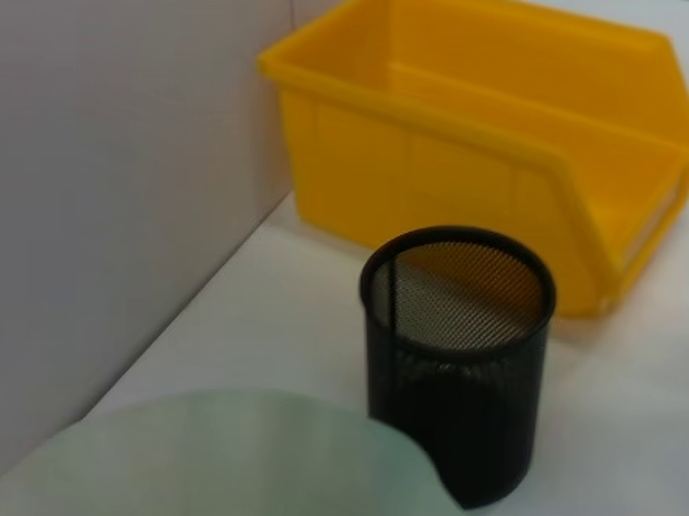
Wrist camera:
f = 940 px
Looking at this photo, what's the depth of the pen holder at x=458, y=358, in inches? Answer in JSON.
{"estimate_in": 14.5}

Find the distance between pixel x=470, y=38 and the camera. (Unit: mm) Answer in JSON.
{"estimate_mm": 591}

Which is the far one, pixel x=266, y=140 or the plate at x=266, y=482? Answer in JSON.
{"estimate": "pixel x=266, y=140"}

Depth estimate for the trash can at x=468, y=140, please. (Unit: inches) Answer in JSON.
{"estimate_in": 18.6}

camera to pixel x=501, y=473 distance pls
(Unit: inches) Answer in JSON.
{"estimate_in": 16.7}

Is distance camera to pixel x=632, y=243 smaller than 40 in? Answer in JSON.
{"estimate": true}

